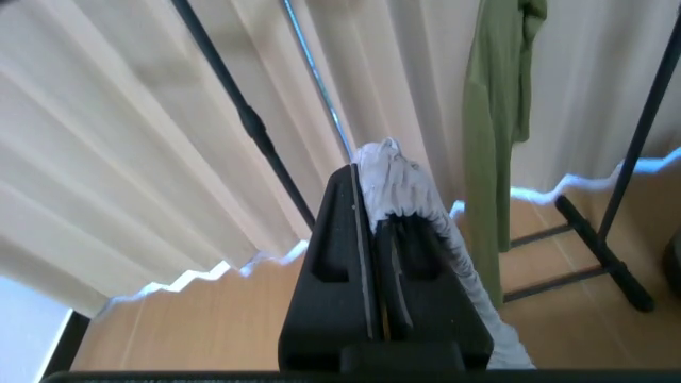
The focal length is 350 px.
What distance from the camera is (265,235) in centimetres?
121.0

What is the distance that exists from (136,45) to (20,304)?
1295 mm

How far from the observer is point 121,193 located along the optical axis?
3.149 feet

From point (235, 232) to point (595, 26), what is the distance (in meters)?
1.110

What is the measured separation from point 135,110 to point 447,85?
29.89 inches

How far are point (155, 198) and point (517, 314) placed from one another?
1.121 m

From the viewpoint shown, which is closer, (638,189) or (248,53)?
(248,53)

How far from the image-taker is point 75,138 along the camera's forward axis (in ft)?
2.668

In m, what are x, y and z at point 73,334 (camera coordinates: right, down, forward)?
(-1.151, 0.625, 1.489)

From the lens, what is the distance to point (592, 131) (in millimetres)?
926

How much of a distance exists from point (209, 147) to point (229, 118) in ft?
0.348

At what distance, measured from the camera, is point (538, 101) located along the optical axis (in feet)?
2.763

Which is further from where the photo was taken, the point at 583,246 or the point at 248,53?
the point at 583,246

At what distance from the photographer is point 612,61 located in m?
0.772

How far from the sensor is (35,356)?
1.338 metres

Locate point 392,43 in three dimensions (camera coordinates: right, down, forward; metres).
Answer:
(0.124, -0.338, 0.781)

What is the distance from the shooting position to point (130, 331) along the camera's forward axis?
1456 mm

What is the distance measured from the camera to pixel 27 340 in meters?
1.325

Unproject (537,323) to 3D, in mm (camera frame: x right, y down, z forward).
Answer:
(579, 383, 989)

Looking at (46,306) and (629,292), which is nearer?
(629,292)

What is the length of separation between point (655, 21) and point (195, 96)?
980 mm
